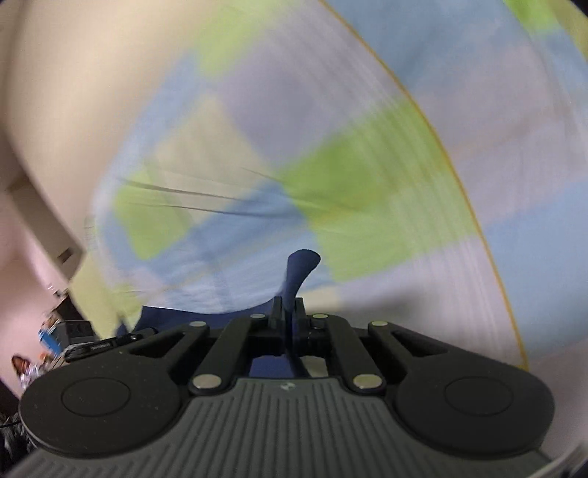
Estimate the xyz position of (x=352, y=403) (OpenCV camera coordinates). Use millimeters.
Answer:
(14, 35, 51)

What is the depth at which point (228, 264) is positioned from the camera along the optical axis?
0.43 metres

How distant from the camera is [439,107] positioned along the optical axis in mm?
240

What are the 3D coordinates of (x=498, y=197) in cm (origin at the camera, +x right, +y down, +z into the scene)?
(23.5, -4.6, 23.7)

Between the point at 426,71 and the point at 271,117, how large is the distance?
19.6cm

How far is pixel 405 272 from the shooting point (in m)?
0.29

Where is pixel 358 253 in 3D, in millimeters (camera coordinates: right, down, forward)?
(89, 18, 334)

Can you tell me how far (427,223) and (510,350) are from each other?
0.562 ft

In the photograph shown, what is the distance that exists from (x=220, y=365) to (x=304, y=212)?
0.30 meters

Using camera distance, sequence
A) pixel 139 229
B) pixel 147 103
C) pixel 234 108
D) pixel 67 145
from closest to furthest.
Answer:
pixel 234 108, pixel 147 103, pixel 139 229, pixel 67 145

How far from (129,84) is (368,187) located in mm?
885

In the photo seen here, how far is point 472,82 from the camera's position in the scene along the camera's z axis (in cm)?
21.1

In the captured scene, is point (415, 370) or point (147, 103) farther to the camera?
point (147, 103)

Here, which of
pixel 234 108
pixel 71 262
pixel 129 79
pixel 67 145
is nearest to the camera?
pixel 234 108

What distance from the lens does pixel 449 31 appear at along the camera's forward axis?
196 millimetres

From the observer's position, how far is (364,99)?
27.2cm

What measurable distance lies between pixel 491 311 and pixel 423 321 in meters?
0.07

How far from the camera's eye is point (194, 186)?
40.9 centimetres

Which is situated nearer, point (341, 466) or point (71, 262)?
point (341, 466)

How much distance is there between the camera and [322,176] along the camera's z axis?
0.33 m

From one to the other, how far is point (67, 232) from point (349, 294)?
325.6 centimetres

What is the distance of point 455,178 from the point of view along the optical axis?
0.26 m

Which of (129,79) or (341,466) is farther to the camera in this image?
(129,79)
